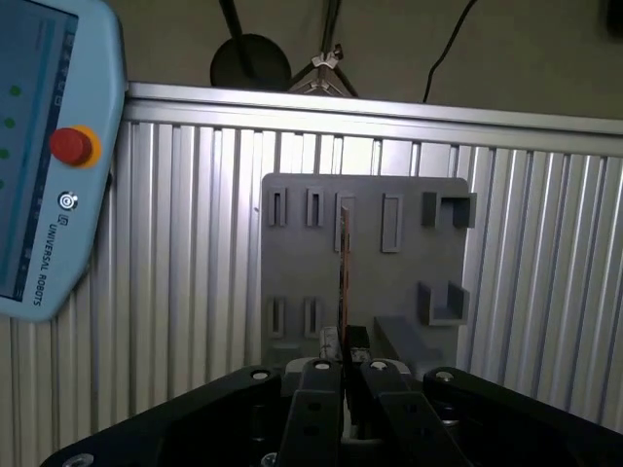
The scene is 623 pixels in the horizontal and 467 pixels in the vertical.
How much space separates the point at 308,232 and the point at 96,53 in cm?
24.1

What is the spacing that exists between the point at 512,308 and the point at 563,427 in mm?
363

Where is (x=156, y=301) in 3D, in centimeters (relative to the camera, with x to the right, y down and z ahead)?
(-15.9, 6.5, 39.1)

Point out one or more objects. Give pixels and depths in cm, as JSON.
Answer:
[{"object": "grey fixture plate", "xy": [389, 277], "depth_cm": 39.2}, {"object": "slatted aluminium table", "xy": [196, 244], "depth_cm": 38.6}, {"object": "light-blue teach pendant", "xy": [39, 157], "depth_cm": 33.6}]

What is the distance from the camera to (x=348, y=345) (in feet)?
0.463

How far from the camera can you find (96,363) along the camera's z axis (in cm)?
39.9

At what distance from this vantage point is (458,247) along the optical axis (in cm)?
39.3

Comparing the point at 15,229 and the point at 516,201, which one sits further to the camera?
the point at 516,201

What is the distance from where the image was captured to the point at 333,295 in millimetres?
392

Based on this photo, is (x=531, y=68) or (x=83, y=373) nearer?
(x=83, y=373)

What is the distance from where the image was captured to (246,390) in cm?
10.3

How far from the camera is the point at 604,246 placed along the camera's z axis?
0.404m

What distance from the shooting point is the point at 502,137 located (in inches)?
15.24

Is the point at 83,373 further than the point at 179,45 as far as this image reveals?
No

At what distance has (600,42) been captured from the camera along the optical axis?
3.890 feet

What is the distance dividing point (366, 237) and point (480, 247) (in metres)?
0.123

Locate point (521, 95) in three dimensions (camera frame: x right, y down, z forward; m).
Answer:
(0.651, -0.442, 1.186)

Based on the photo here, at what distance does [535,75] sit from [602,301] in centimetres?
103.5
